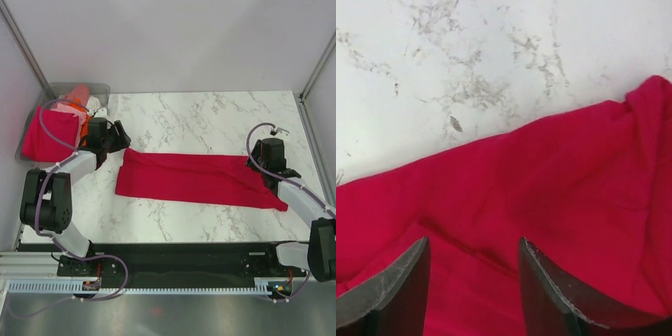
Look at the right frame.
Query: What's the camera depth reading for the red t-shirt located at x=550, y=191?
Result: Approx. 215 mm
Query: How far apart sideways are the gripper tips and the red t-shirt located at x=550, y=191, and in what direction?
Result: 48 mm to the right
